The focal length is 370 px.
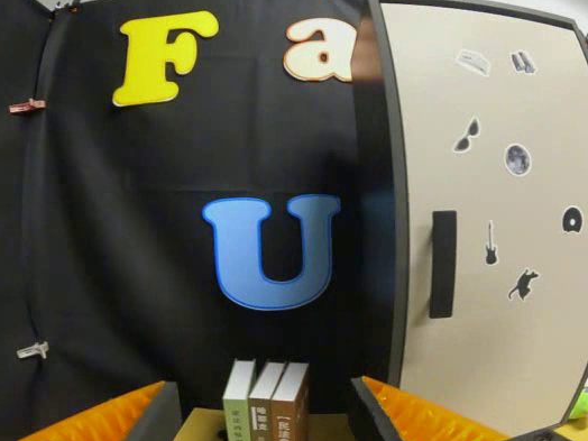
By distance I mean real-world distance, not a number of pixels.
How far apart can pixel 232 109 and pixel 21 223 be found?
624 mm

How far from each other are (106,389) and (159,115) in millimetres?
850

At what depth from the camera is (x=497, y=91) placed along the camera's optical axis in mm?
402

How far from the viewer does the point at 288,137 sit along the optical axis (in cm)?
86.3

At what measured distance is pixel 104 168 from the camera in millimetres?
783

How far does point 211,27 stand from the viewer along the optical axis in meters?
0.83

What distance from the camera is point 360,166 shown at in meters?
0.70

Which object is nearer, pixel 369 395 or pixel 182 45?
pixel 369 395

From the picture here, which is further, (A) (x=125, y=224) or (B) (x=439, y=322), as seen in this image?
(A) (x=125, y=224)

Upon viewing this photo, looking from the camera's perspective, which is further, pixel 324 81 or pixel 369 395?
pixel 324 81

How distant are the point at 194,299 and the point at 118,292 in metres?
0.19

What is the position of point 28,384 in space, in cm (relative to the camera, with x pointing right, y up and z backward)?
(-63.9, -46.7, -61.6)

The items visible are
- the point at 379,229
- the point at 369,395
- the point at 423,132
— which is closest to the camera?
the point at 369,395

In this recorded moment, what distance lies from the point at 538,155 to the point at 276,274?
645 mm

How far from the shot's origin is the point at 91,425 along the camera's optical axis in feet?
0.30

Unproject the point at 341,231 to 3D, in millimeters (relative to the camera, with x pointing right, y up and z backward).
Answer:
(118, -31, -879)

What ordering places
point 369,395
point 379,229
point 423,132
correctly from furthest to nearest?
point 379,229, point 423,132, point 369,395

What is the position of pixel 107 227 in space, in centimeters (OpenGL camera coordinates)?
(-44.5, -1.9, -77.6)

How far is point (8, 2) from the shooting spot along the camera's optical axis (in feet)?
1.71

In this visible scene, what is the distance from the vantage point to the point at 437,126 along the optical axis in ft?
1.36

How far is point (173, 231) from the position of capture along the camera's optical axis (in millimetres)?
821

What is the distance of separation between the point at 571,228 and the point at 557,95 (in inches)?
8.46

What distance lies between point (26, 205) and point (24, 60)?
445 millimetres
